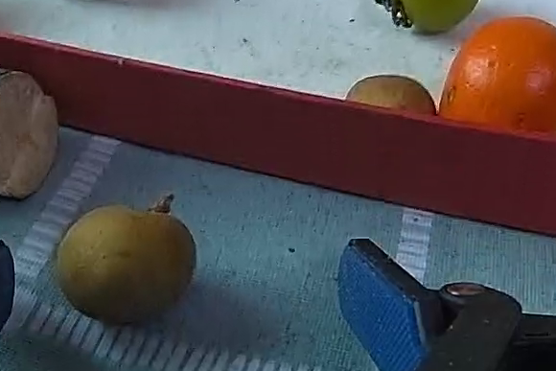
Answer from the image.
width of the brownish-yellow round fruit near (126, 261): 3.1 cm
Distance (the orange near (514, 77), the red tray near (378, 158)): 3.9 cm
viewer distance to the red tray near (378, 158): 17.0 cm
camera-to-brownish-yellow round fruit near (126, 261) distance: 14.6 cm
